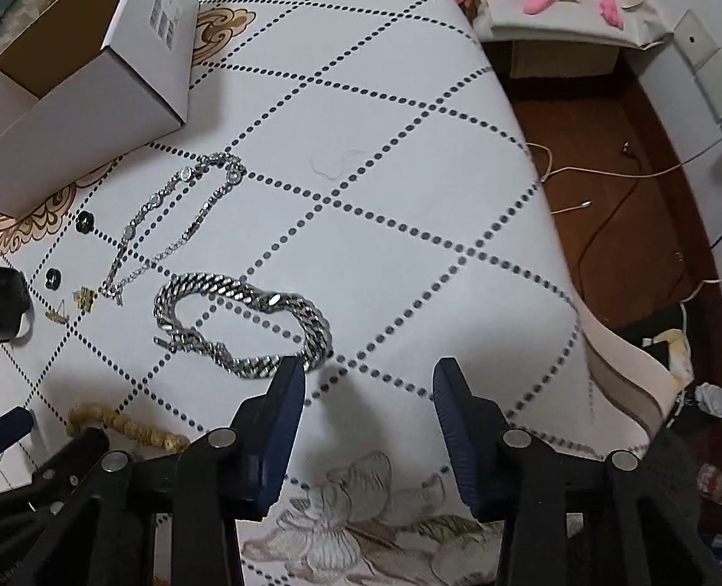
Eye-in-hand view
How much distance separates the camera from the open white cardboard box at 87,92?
11.7 cm

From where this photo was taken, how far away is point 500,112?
14.6 cm

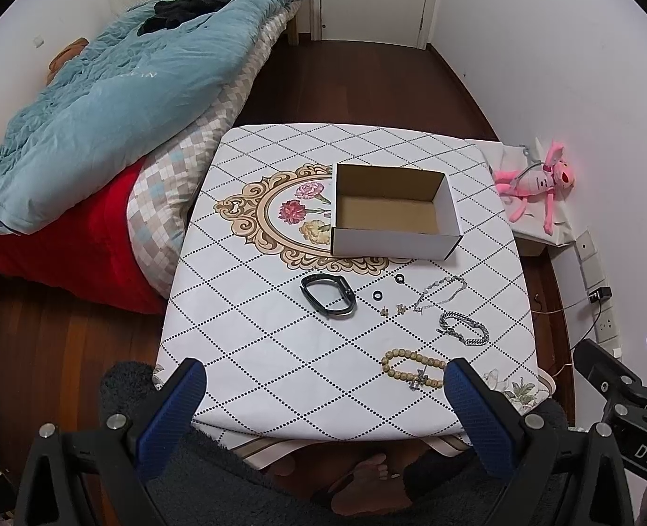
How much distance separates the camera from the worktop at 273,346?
35.9 cm

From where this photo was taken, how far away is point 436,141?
54.9 cm

